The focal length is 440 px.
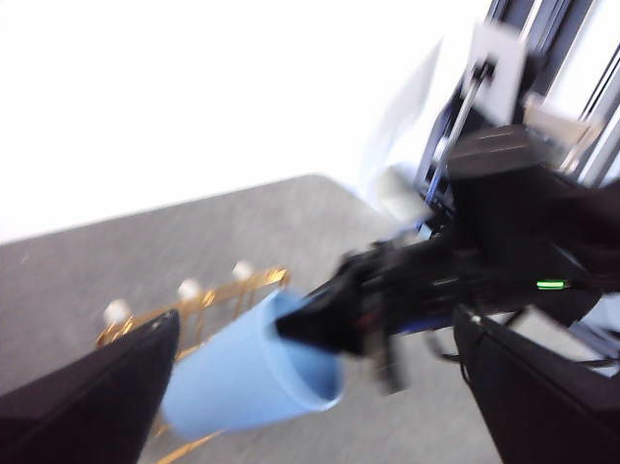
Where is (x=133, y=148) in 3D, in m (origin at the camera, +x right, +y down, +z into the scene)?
(-0.326, -0.154, 0.831)

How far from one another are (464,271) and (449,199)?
0.159ft

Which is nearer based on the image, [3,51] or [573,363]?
[573,363]

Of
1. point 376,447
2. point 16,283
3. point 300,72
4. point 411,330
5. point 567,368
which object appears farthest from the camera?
point 300,72

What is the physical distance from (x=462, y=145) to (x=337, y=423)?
18.70 inches

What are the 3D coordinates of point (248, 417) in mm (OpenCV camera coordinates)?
(-42, 127, 307)

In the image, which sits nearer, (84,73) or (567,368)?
(567,368)

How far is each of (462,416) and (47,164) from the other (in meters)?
0.768

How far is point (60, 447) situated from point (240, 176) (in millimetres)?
1001

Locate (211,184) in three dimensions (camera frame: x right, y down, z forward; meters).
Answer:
(-0.222, -0.107, 1.015)

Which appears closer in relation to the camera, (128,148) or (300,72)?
(128,148)

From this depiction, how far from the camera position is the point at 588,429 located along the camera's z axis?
0.254 feet

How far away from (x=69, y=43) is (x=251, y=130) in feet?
1.341

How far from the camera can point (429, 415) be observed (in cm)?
66.0

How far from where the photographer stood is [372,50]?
1133 mm

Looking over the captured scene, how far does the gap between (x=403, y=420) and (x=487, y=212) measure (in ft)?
1.560

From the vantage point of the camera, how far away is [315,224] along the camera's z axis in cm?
104.2

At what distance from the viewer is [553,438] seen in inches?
3.42

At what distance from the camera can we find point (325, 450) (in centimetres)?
57.9

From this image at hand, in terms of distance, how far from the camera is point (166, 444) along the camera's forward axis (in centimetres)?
54.4

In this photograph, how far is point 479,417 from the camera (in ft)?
2.214

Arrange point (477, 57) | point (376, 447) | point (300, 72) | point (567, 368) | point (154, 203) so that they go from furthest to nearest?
point (477, 57)
point (300, 72)
point (154, 203)
point (376, 447)
point (567, 368)

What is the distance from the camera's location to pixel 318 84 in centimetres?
107.0
